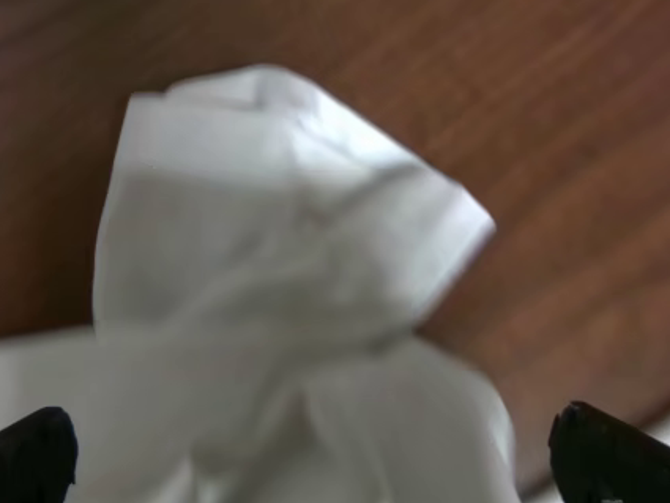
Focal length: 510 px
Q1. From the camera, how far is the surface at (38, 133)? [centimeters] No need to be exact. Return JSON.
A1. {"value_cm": 17}

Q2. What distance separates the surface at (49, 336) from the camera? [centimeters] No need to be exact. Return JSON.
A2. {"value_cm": 15}

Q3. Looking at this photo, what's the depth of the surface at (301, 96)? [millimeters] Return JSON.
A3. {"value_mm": 160}

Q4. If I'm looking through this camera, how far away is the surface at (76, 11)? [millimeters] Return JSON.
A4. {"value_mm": 174}

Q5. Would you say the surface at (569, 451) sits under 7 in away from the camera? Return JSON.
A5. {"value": true}

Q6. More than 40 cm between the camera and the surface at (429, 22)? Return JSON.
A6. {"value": false}

